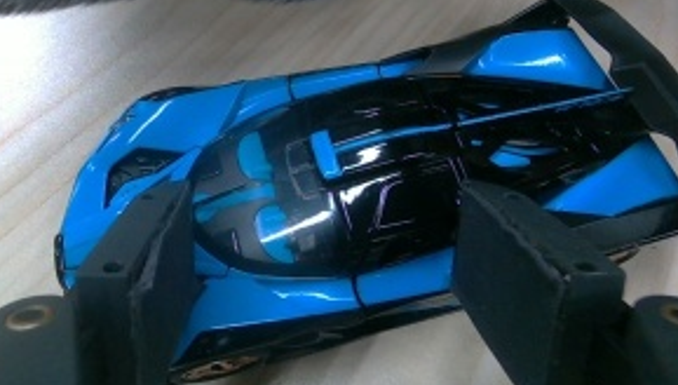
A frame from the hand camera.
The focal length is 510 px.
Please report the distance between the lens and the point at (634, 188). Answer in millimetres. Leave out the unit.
102
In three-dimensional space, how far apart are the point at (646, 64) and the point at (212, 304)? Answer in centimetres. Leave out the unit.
10.2
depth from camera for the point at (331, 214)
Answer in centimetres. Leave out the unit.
9.1
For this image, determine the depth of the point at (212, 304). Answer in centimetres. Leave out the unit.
8.6
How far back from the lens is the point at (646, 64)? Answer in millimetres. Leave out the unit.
116
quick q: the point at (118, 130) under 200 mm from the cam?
yes
